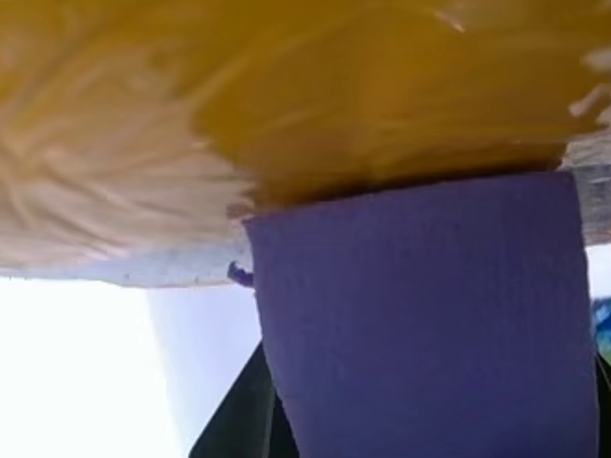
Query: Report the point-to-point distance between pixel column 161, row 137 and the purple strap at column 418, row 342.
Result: It's about 2.6 centimetres.
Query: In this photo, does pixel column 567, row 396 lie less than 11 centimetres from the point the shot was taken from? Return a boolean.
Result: true
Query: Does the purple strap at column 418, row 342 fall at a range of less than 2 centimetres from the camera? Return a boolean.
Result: false
